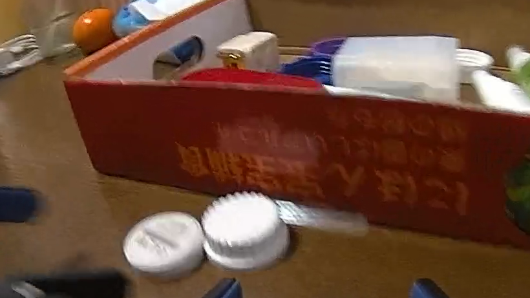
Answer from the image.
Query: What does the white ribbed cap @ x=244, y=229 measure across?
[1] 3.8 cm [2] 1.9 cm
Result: 1
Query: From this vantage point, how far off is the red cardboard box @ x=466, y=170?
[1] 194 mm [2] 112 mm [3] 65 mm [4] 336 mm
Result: 1
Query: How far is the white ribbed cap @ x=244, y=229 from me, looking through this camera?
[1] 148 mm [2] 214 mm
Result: 2
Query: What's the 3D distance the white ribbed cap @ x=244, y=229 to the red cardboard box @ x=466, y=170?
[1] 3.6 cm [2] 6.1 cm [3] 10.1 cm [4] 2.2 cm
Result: 3
